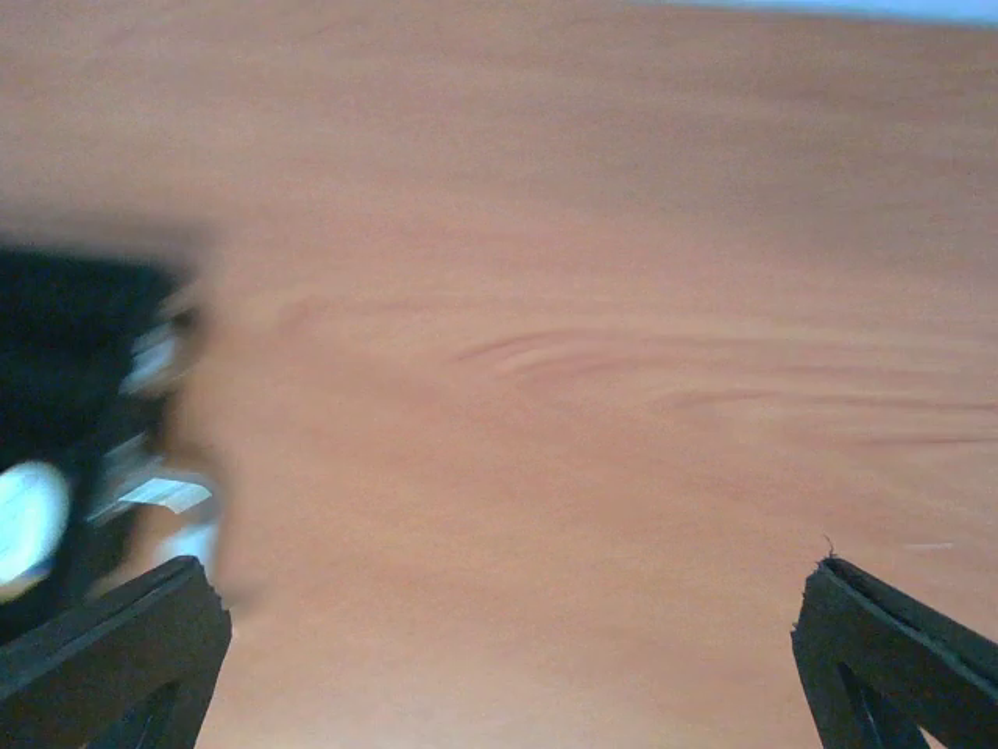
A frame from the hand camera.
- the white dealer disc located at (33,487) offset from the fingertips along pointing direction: 0.151 metres
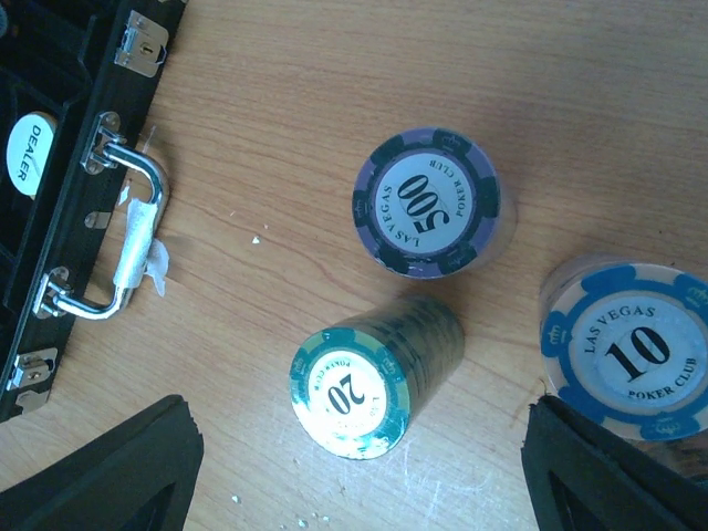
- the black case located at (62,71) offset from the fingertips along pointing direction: 0.210 metres
